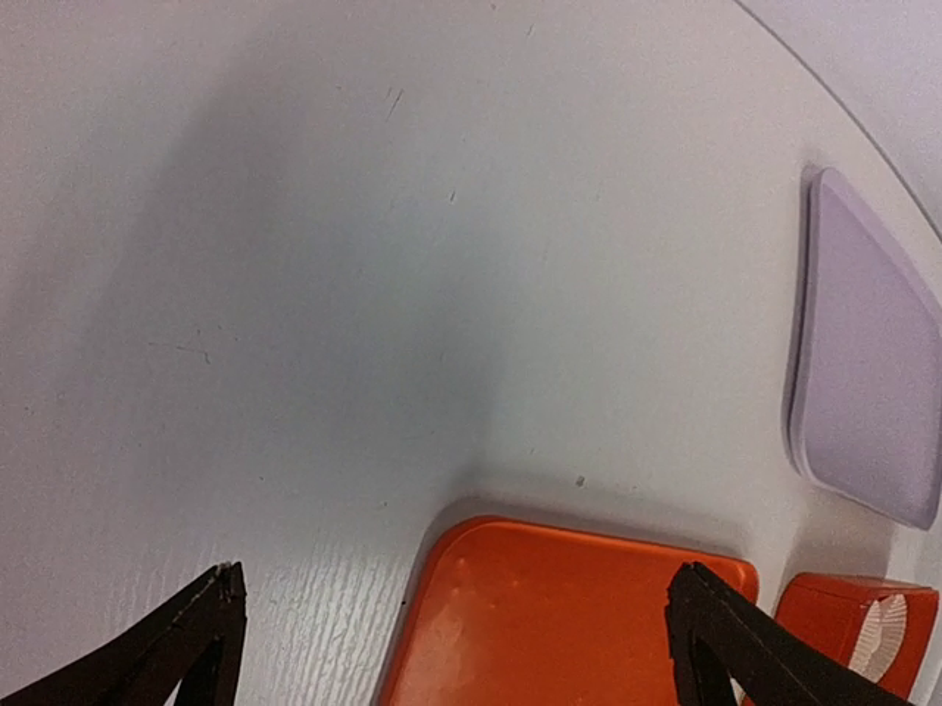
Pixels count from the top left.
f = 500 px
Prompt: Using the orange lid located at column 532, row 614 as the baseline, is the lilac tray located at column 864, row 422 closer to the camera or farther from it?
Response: Farther.

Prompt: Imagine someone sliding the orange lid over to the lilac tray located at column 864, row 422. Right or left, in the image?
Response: Right.

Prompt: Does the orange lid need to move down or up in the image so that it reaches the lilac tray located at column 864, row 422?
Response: Up.

